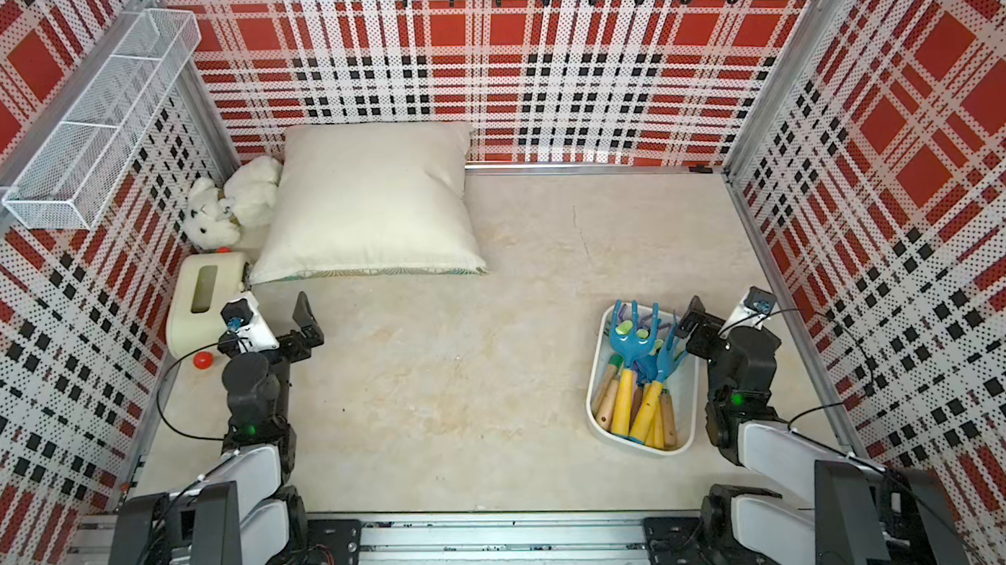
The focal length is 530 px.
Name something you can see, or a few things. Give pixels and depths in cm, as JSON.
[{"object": "dark green hoe wooden handle", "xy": [671, 439], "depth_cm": 83.2}, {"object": "cream pillow", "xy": [349, 201], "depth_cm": 102.5}, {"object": "white plush toy", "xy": [217, 216], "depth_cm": 105.0}]
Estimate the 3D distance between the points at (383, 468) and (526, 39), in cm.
81.1
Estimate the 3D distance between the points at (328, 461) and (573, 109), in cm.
85.4
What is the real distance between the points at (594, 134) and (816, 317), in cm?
58.2
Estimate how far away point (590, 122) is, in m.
1.21
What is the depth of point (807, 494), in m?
0.52
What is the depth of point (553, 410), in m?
0.88
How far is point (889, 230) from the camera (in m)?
0.83
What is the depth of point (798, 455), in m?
0.54
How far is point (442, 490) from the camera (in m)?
0.80
